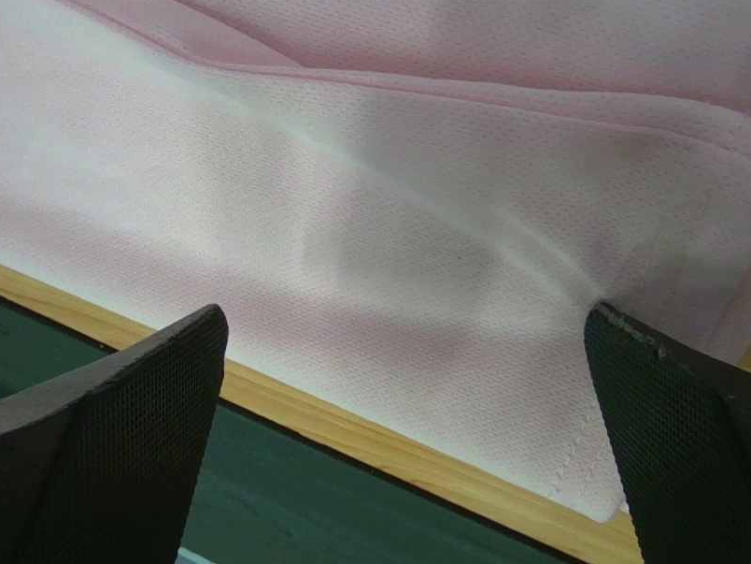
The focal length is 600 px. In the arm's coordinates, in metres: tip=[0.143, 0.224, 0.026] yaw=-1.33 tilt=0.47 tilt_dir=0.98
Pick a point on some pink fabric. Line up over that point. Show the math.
Pink fabric: at (402, 127)
Spot straight below the gripper: (428, 279)
Gap right in the picture ≈ -0.006 m
Gap up in the picture ≈ 0.043 m
Picture right, in the arm's axes = (cos(yaw), sin(yaw)) = (cos(-1.33), sin(-1.33)) = (0.238, -0.971)
Picture up, in the arm's axes = (-sin(yaw), cos(yaw)) = (0.971, 0.238)
Move = gap right * picture right + gap up * picture up = -0.006 * (0.238, -0.971) + 0.043 * (0.971, 0.238) = (0.040, 0.016) m
Goal = tip + move = (0.143, 0.224) + (0.040, 0.016) = (0.183, 0.240) m
Distance to move = sqrt(0.040^2 + 0.016^2) = 0.043 m
Lined up before moving (within 0.02 m)? 0.043 >= 0.02, so no
